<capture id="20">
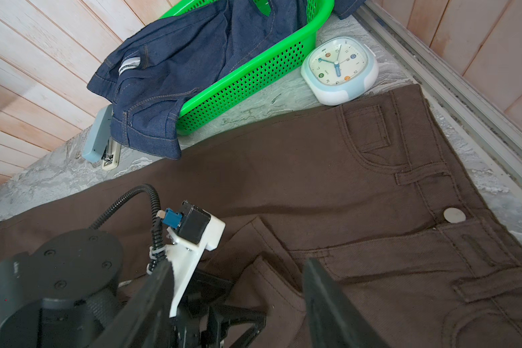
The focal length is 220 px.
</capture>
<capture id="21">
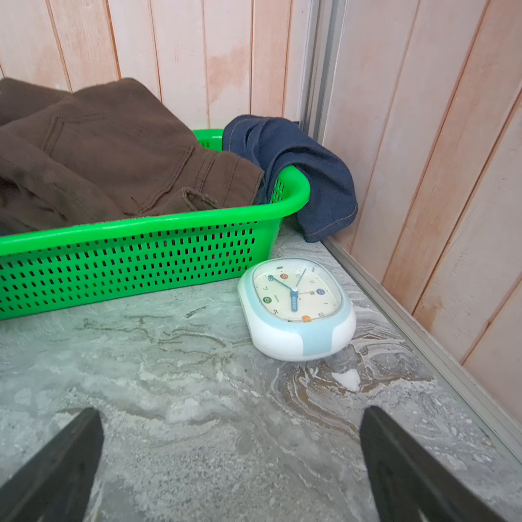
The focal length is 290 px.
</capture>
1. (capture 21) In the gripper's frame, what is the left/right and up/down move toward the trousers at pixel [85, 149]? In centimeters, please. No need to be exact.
15 left; 4 up
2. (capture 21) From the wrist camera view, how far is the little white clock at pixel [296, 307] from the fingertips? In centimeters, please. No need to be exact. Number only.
17
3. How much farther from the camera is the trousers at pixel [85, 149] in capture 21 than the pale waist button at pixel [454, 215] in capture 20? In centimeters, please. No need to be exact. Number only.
7
